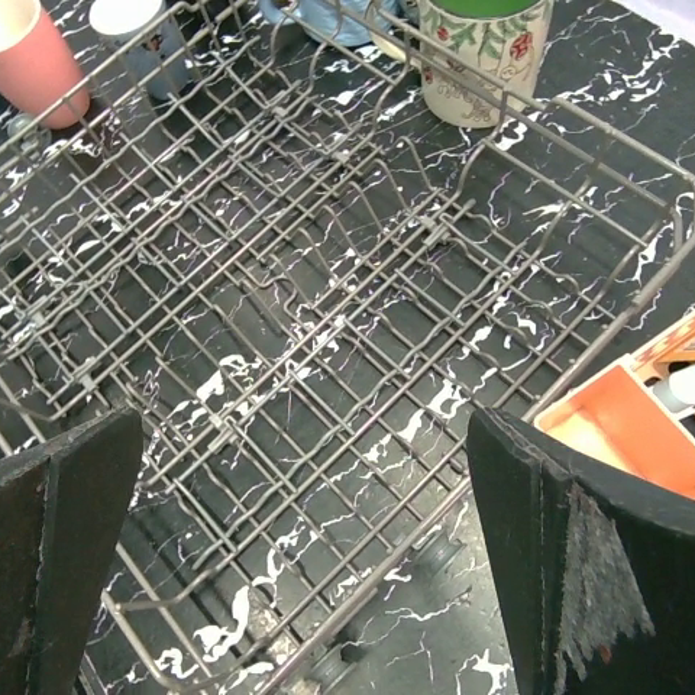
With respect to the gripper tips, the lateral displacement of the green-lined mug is 13 centimeters right.
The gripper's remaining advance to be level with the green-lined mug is 36 centimeters.
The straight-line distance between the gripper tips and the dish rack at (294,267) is 34 centimeters.
